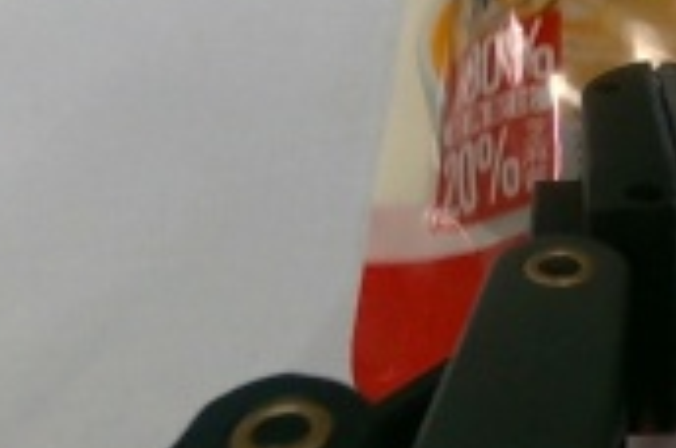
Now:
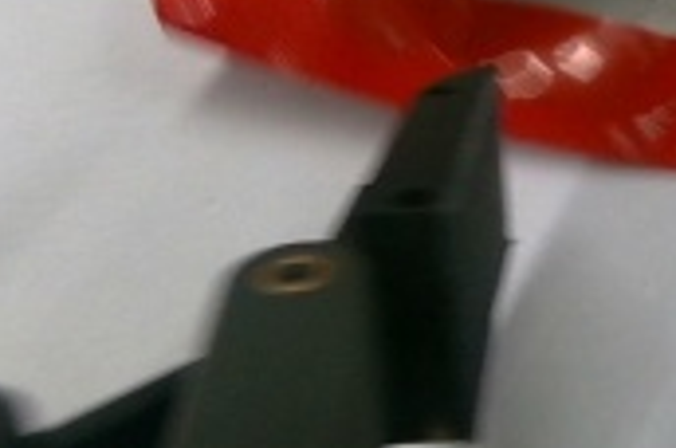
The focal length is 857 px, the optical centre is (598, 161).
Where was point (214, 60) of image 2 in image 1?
hidden
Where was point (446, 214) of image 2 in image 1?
on the gripper
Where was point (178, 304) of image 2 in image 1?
out of view
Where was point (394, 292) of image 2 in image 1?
on the gripper
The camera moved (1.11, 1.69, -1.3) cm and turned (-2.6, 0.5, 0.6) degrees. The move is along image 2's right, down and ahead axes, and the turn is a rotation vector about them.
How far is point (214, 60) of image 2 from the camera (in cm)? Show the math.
In image 1: hidden, so can't triangulate
Depth by eye ≈ 14.7 cm
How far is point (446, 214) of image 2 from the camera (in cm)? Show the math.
In image 1: it moves with the camera, so can't triangulate
Depth by eye ≈ 7.7 cm
